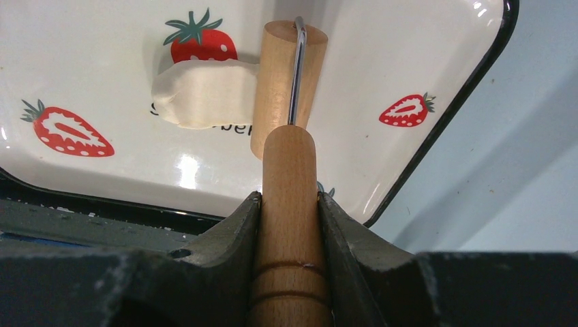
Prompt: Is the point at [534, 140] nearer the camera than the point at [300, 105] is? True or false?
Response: False

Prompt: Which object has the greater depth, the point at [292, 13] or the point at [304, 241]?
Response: The point at [292, 13]

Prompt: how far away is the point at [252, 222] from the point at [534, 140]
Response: 30.1 cm

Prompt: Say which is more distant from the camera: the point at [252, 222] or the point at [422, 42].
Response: The point at [422, 42]

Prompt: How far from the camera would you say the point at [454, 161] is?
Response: 28.8 cm

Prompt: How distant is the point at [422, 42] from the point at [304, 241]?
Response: 18.1 cm

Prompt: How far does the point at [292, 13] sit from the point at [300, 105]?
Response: 6.2 cm

